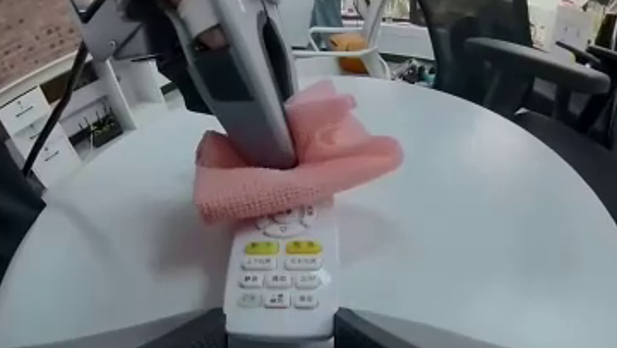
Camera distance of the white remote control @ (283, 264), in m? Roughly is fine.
Roughly 0.12 metres.
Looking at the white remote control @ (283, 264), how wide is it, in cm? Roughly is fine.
That'd be about 5 centimetres.
